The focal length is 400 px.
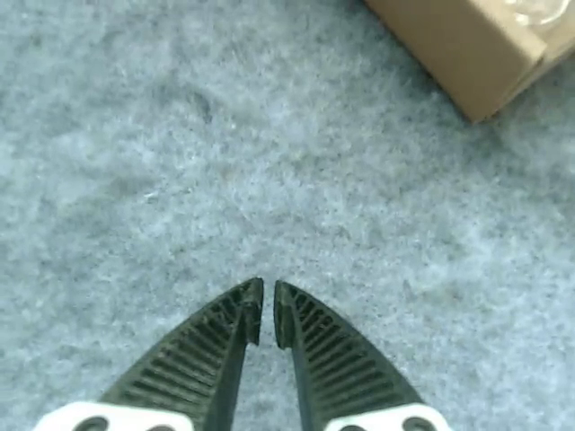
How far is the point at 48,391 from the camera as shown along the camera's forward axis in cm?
13.7

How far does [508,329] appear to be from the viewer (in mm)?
132

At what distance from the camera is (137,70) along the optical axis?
0.15 m

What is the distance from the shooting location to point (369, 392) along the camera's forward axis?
0.08m

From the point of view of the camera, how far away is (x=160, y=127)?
149 mm

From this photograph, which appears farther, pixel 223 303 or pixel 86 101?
pixel 86 101

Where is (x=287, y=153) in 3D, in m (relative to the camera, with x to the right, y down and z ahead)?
(-0.004, -0.022, 0.145)

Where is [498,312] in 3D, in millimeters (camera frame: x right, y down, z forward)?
(65, 31, 133)

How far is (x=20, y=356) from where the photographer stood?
139 millimetres

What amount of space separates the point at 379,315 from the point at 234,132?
82 mm

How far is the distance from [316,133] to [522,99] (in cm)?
7.3

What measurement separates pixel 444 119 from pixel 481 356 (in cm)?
8.1

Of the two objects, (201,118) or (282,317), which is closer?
(282,317)

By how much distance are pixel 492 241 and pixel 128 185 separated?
12.8 cm

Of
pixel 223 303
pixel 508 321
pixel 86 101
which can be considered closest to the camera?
pixel 223 303

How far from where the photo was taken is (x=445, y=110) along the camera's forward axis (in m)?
0.14

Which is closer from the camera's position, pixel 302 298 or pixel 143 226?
pixel 302 298

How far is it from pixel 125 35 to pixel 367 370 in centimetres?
14.7

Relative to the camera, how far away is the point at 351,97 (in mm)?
146

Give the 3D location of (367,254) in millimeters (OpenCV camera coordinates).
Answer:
(24, 13, 138)

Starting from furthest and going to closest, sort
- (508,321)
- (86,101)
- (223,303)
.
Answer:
(86,101) → (508,321) → (223,303)

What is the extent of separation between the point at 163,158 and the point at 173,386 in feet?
0.29

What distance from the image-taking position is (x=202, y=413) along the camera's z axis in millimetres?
78
